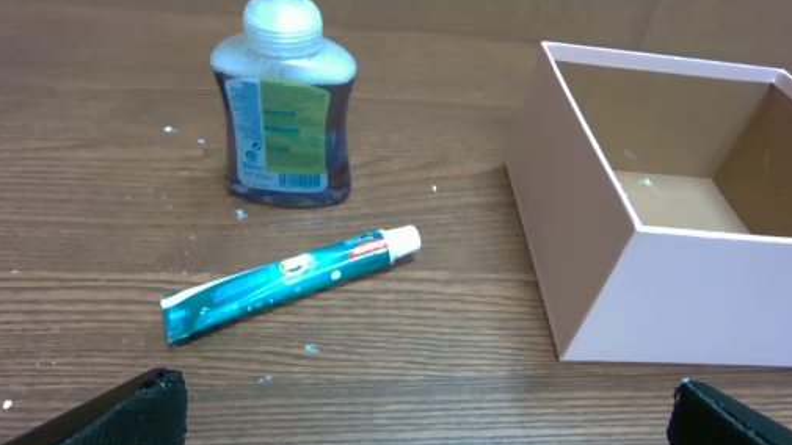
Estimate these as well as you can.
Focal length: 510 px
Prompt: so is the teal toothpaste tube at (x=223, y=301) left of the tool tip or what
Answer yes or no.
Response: Yes.

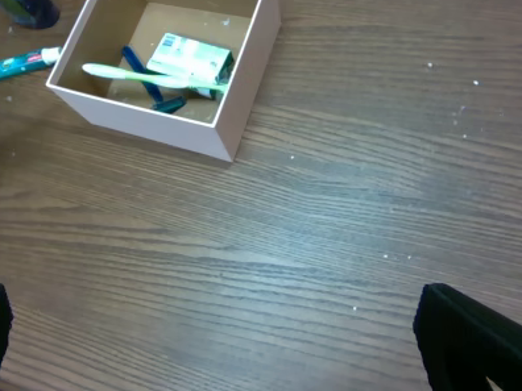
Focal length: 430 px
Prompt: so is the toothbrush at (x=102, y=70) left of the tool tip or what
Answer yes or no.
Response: Yes.

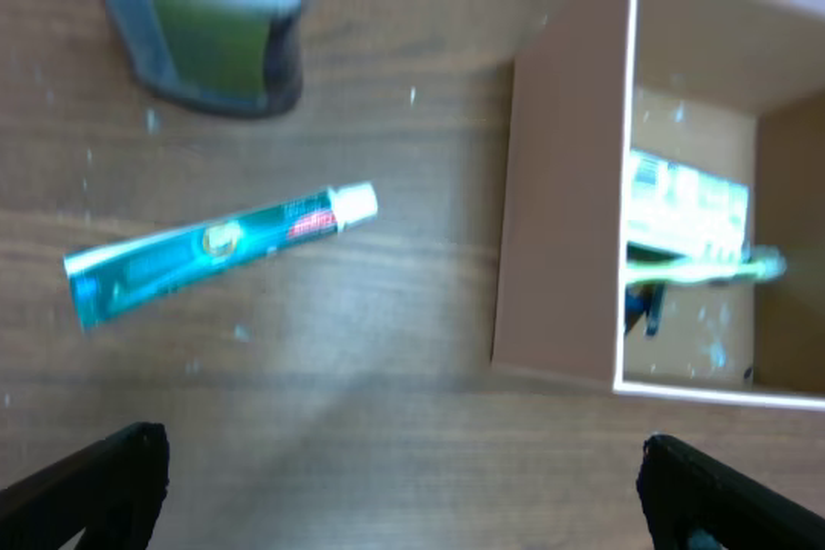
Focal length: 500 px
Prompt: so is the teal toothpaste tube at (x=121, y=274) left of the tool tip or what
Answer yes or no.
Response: Yes.

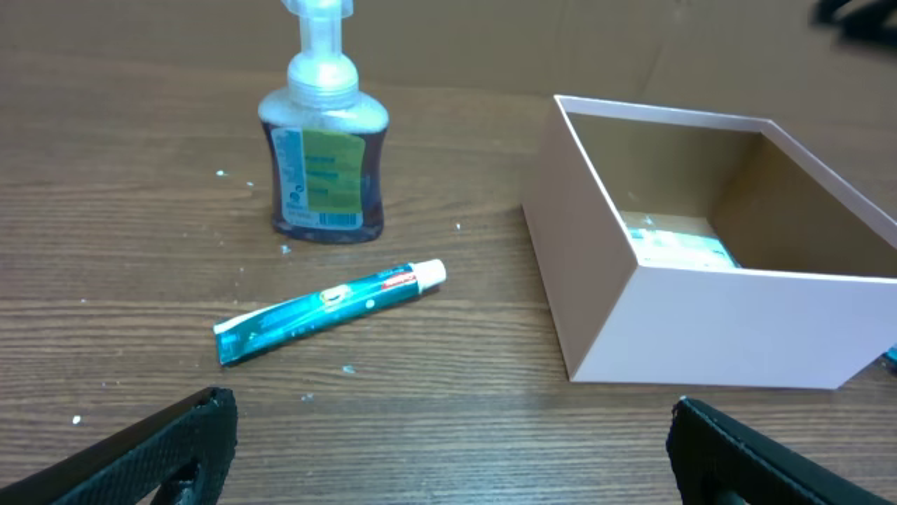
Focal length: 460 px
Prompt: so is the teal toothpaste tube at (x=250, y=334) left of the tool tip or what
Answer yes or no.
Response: Yes.

